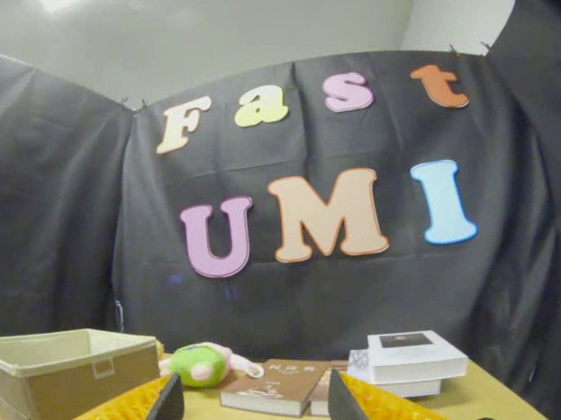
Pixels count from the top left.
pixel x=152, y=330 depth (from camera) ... 96.5 centimeters
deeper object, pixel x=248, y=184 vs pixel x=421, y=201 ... Pixel x=248, y=184
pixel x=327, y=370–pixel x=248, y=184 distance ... 76.3 centimeters
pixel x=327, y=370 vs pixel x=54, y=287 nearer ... Pixel x=327, y=370
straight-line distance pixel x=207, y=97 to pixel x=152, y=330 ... 120.8 centimeters
